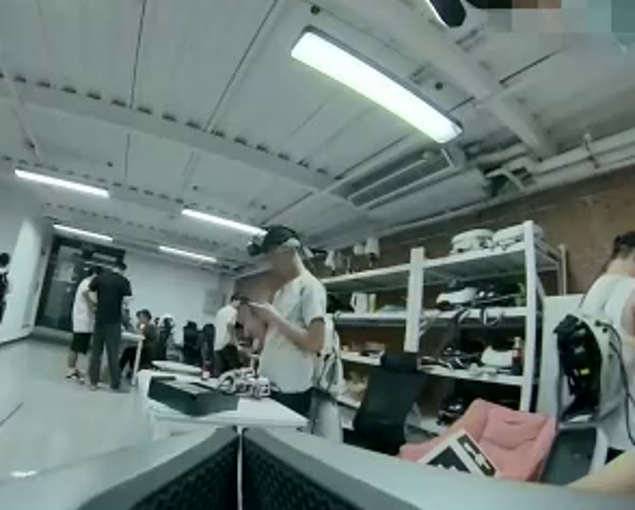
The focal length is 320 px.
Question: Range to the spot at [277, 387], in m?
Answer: approx. 1.52 metres

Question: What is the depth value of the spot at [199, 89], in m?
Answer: approx. 2.60 metres

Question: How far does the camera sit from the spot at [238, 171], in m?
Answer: approx. 4.04 metres

